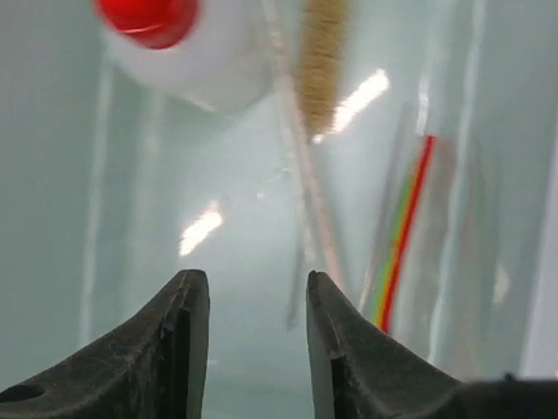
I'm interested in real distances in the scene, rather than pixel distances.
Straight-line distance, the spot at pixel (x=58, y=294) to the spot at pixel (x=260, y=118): 14.0 centimetres.
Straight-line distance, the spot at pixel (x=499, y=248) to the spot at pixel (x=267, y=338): 15.5 centimetres.
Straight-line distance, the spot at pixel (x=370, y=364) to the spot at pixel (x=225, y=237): 24.5 centimetres.
